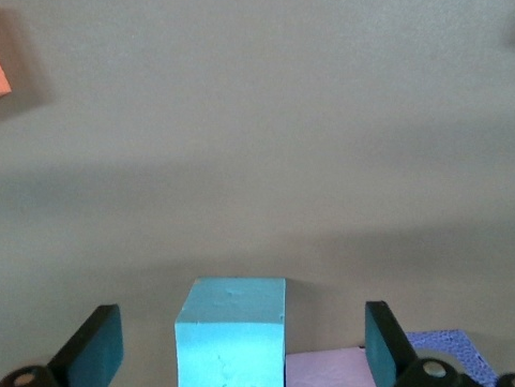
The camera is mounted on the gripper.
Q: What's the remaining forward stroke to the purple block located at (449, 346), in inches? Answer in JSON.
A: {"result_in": 4.0}
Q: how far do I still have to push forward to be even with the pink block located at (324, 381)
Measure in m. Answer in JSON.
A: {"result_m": 0.089}
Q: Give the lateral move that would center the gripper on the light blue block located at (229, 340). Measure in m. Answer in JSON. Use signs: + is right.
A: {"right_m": -0.012}
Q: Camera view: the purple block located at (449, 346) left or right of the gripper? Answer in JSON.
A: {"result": "right"}
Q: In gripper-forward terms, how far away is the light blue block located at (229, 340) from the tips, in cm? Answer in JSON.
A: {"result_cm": 6.2}
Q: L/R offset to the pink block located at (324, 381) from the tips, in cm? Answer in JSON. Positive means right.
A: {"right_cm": 4.5}
